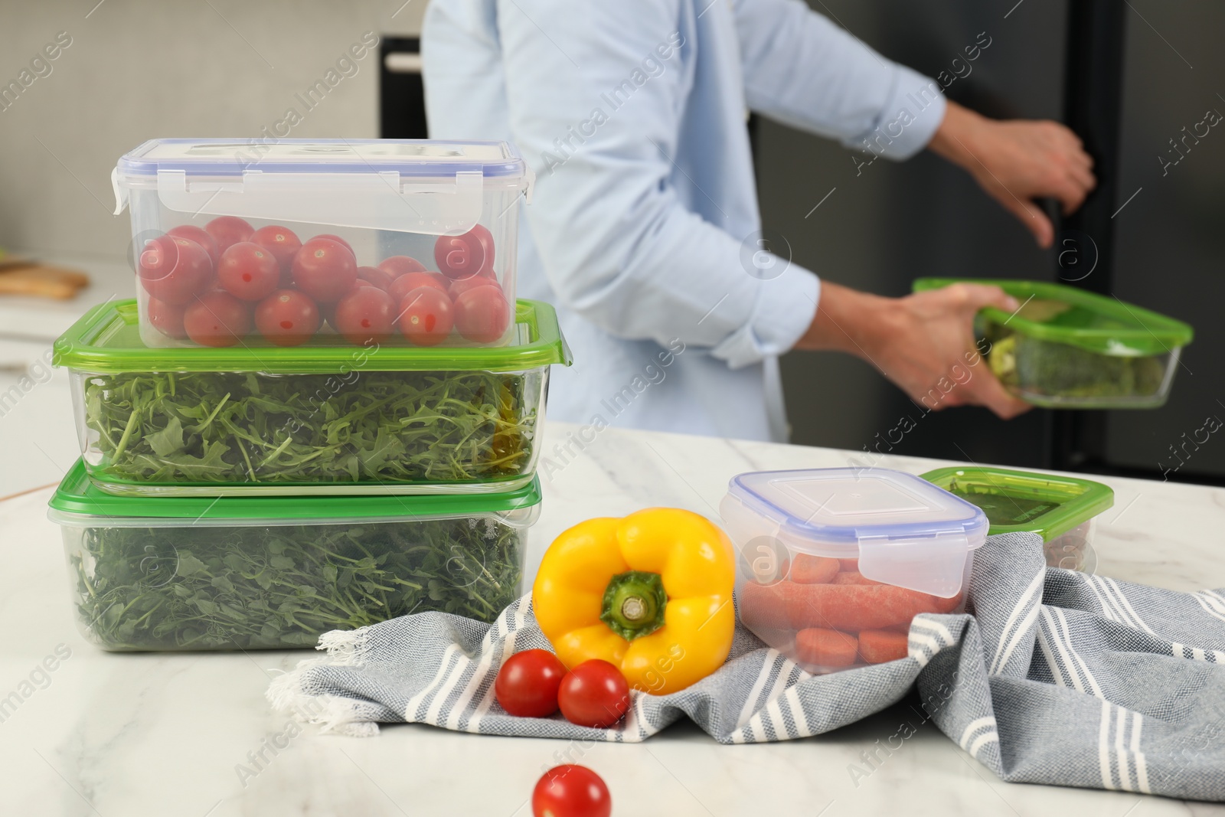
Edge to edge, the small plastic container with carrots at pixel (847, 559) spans 10.4 cm.
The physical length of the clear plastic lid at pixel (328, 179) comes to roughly 18.1 cm.
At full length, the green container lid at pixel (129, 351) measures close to 22.1 cm.
